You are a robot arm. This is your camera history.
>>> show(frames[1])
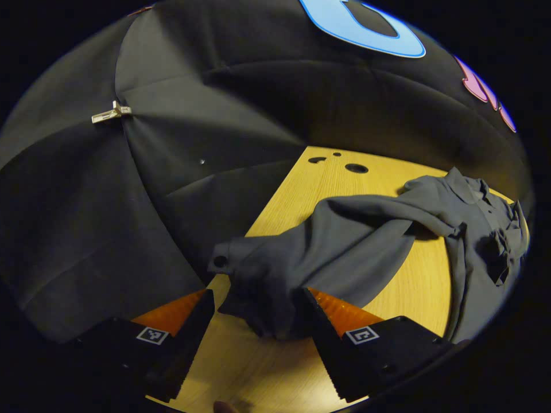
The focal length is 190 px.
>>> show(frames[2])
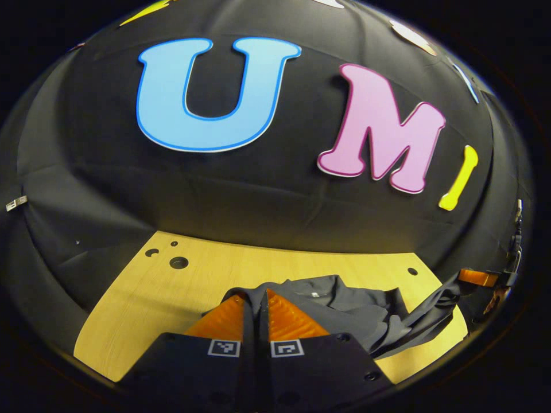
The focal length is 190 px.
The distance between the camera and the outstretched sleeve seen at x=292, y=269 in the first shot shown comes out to 16 centimeters.
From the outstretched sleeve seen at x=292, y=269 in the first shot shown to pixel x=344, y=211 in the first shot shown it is 11 centimeters.
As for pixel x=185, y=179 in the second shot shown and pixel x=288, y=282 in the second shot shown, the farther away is pixel x=288, y=282 in the second shot shown.
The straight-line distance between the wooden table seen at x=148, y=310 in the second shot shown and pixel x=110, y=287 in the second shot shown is 14 centimeters.
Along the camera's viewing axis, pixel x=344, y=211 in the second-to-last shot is 23 centimeters out.
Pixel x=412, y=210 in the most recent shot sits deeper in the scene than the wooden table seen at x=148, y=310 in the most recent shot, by 19 centimeters.
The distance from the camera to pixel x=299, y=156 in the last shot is 36 centimeters.
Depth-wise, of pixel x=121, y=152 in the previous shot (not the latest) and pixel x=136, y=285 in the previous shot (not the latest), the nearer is pixel x=121, y=152 in the previous shot (not the latest).
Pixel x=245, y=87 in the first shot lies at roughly 37 centimeters from the camera.
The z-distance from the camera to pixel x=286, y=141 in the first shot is 50 centimeters.
